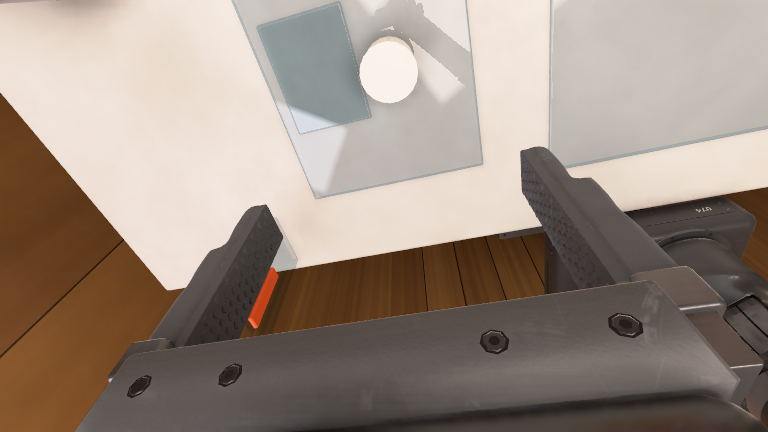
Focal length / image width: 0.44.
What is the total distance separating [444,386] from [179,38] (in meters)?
0.638

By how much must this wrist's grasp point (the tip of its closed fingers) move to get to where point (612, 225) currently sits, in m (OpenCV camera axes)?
(0.057, 0.011, -0.062)

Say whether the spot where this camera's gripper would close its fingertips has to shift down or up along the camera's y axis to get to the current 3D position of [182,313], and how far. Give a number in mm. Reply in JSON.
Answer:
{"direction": "down", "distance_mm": 38}

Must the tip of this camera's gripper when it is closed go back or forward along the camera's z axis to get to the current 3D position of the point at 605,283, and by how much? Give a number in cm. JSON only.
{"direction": "back", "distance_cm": 7.0}

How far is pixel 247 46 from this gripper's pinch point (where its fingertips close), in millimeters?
494

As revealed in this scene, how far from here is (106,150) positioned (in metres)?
0.632

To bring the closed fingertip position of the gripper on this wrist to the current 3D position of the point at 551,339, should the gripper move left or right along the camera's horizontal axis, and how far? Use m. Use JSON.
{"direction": "right", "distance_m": 0.025}

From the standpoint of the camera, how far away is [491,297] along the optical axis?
125.0 centimetres

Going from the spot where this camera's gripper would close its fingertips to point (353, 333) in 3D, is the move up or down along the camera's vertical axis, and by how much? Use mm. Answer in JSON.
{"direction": "down", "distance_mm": 31}

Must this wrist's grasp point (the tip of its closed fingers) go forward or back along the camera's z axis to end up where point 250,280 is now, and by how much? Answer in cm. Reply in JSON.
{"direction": "back", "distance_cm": 2.2}

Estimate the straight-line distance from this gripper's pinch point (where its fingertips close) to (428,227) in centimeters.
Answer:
55.9

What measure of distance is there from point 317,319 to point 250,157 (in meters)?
0.903

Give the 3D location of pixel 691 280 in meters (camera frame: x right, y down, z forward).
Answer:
(0.064, 0.013, 0.072)

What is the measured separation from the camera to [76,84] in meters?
0.567

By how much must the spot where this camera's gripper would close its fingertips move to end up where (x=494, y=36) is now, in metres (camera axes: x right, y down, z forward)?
(0.158, -0.254, 0.354)

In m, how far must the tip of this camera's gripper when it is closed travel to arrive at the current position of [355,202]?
0.527

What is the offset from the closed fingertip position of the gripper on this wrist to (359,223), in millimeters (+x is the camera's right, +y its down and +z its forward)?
(-53, 23, 551)

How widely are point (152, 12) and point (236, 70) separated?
0.429 ft

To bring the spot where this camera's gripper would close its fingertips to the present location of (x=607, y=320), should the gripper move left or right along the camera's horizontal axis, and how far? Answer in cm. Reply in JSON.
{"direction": "right", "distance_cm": 3.4}

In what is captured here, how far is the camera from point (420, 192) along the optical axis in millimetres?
660
